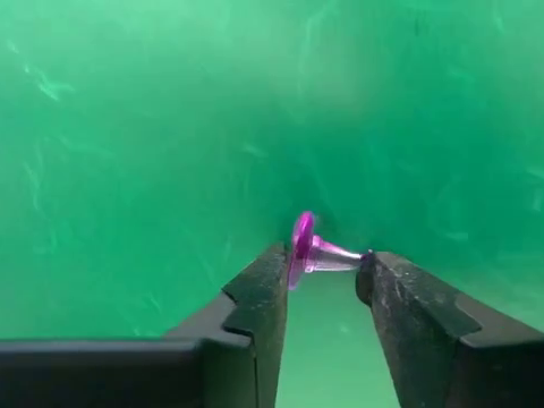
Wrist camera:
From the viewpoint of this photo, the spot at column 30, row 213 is 11.9 centimeters away.
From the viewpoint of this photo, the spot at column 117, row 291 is 11.5 centimeters away.
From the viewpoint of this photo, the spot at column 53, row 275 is 12.4 centimeters away.
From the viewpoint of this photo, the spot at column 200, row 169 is 9.0 centimeters away.
